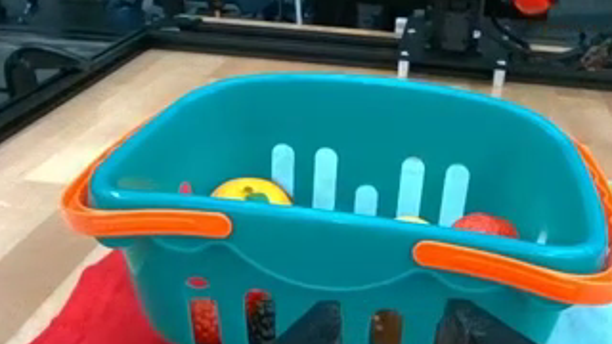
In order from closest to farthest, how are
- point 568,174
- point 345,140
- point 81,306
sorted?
1. point 568,174
2. point 81,306
3. point 345,140

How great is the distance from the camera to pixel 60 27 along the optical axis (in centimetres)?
374.4

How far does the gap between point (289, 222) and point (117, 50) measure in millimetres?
556

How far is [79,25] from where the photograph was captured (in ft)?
12.26

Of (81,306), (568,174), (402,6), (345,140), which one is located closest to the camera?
(568,174)

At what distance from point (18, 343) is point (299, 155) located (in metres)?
0.18

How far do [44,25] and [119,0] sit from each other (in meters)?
0.47

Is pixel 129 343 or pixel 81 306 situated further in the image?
pixel 81 306

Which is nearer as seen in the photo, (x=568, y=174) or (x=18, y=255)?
(x=568, y=174)

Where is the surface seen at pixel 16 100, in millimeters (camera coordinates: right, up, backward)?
(-259, 63, -574)

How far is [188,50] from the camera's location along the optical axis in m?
0.78

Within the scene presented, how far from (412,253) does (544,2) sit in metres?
0.25

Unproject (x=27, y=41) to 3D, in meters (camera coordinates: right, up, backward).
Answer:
(-1.581, 0.738, -3.672)

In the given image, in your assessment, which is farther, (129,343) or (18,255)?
(18,255)

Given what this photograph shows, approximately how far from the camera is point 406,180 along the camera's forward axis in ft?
1.23

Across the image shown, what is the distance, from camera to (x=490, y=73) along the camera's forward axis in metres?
0.71

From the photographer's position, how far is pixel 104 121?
574 mm

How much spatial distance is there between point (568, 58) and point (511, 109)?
435 millimetres

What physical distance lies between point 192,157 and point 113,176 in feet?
0.28

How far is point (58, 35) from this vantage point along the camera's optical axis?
3.66 metres

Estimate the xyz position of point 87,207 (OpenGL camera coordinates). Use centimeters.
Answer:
(-9.1, -1.5, -26.2)

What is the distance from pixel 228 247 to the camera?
0.24m

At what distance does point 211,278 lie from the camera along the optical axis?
25.6 centimetres
